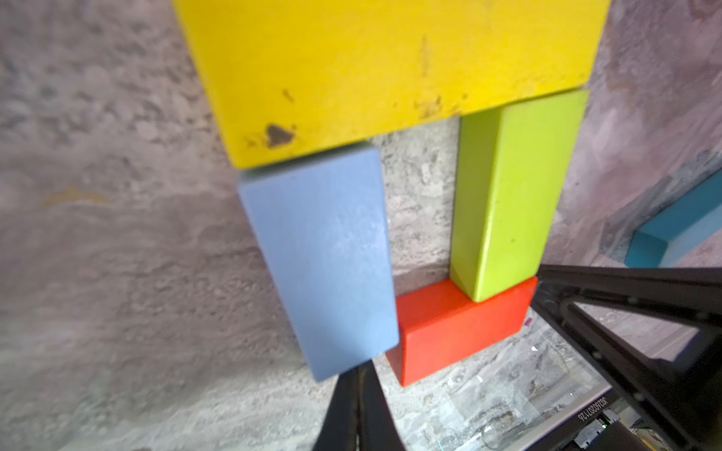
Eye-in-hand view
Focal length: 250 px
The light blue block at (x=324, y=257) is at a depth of 5.8 cm.
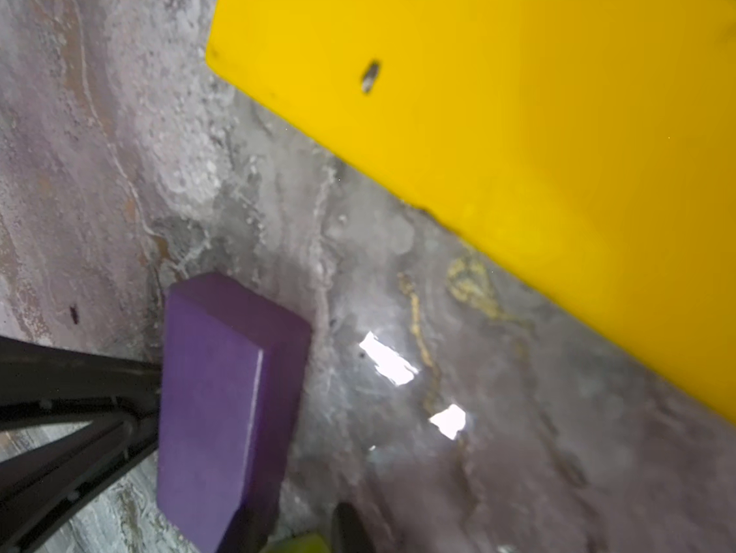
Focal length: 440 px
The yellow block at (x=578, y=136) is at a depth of 5.0 cm.
